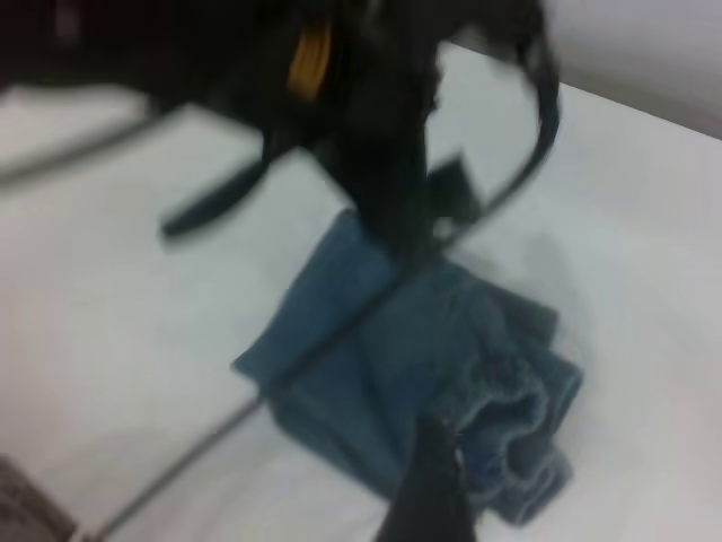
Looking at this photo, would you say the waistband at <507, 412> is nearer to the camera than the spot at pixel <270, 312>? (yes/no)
yes
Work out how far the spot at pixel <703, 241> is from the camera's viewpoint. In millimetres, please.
559 mm.
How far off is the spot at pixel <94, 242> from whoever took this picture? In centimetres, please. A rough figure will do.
73 cm, roughly.
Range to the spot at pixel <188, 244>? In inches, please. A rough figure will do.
It's about 27 in away.
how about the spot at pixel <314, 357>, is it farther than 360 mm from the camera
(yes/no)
yes
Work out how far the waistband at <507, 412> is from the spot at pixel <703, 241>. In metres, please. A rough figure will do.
Somewhere around 0.22 m.
